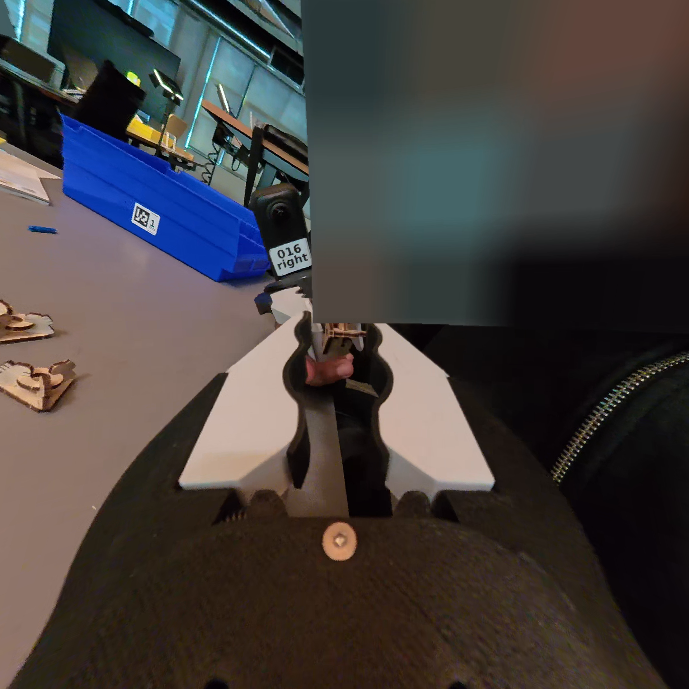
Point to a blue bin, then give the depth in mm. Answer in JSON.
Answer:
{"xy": [149, 193], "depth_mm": 411}

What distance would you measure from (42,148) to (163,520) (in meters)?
2.520

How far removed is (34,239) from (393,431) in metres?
0.408

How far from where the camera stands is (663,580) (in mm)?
107

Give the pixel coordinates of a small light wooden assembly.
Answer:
[341,333]

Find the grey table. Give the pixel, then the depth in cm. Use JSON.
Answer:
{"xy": [130, 317], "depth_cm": 26.2}

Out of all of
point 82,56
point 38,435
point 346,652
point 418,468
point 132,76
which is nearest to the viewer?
point 346,652

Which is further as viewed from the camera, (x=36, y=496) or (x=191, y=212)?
(x=191, y=212)

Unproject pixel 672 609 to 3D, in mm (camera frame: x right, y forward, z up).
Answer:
(116, 102, -94)

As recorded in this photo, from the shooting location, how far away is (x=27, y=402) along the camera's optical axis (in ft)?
0.494

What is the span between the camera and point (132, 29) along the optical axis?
4129 mm

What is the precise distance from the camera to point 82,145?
40.2 cm

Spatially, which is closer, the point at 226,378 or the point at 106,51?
the point at 226,378

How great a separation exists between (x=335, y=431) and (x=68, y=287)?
10.49 inches

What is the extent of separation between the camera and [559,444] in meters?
0.158

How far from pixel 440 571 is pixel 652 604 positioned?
0.132 metres

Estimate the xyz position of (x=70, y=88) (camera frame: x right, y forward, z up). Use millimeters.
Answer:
(-2226, 2346, 2078)

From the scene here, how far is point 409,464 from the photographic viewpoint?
0.067 metres

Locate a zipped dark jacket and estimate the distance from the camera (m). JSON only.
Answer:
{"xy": [615, 410], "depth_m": 0.141}

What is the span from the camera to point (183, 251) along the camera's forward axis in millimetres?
435

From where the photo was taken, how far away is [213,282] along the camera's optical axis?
0.438 metres
